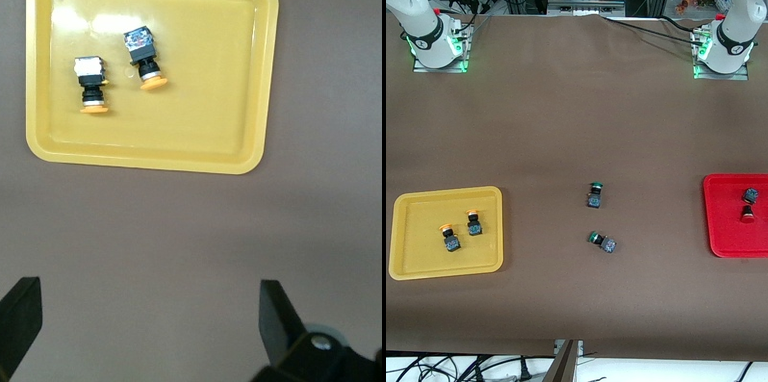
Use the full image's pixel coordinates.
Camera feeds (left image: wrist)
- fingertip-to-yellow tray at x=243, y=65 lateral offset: right by 10.6 centimeters
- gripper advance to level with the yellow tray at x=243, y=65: 38.2 centimeters
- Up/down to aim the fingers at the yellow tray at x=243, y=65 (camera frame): up
